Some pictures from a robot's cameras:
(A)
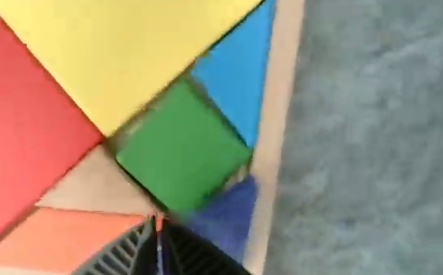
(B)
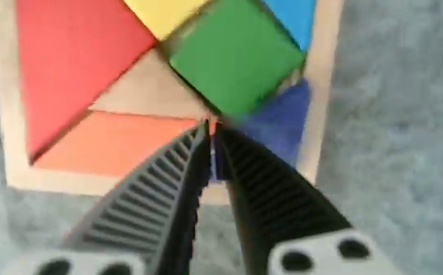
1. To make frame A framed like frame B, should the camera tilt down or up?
down
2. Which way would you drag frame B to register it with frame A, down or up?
down
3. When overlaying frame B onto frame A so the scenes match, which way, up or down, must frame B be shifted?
down
